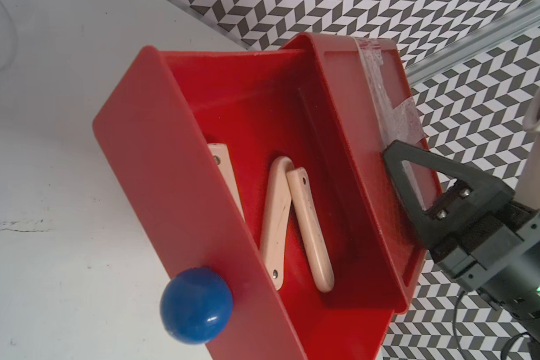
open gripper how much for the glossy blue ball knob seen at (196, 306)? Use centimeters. 2.9
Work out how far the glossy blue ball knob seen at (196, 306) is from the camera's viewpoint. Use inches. 4.7
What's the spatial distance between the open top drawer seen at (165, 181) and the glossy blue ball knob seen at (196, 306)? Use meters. 0.052
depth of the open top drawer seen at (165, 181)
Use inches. 5.2
